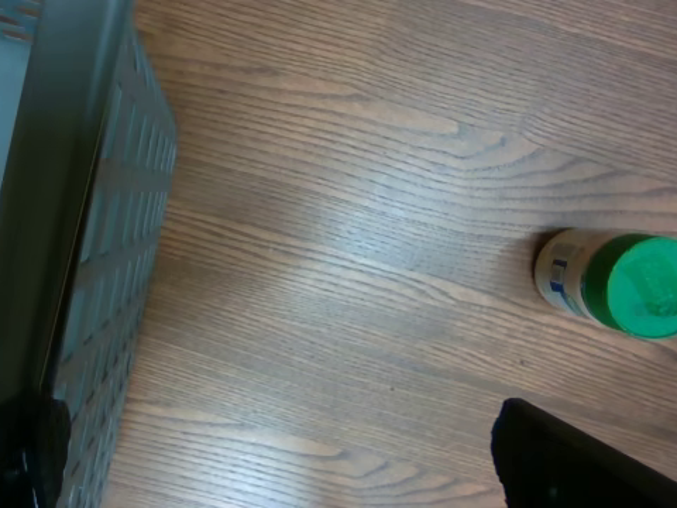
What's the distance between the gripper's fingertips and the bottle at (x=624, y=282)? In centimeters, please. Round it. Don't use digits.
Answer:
Twenty-nine centimetres.
